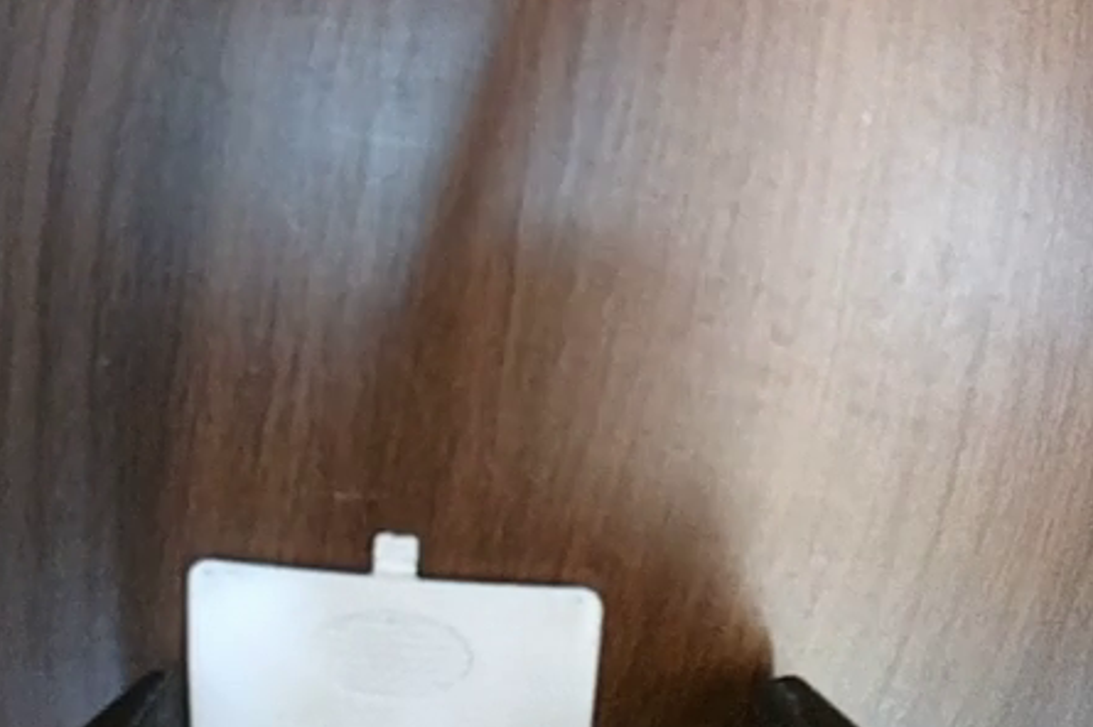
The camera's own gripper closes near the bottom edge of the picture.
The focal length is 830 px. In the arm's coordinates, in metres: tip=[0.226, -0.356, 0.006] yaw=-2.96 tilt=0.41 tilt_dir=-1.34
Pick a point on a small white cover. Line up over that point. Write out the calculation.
Small white cover: at (386, 701)
Where the gripper would land: (474, 722)
Error right in the image ≈ -0.011 m
Error up in the image ≈ 0.003 m
Image right, in the arm's axes = (cos(yaw), sin(yaw)) = (cos(-2.96), sin(-2.96)) = (-0.984, -0.181)
Image up, in the arm's axes = (-sin(yaw), cos(yaw)) = (0.181, -0.984)
Move = error right × image right + error up × image up = -0.011 × (-0.984, -0.181) + 0.003 × (0.181, -0.984) = (0.011, -0.001) m
Goal = tip + move = (0.226, -0.356) + (0.011, -0.001) = (0.237, -0.357) m
Length of the move = √(0.011² + (-0.001)²) = 0.011 m
Lined up to begin with (within 0.02 m)? 0.011 < 0.02, so yes
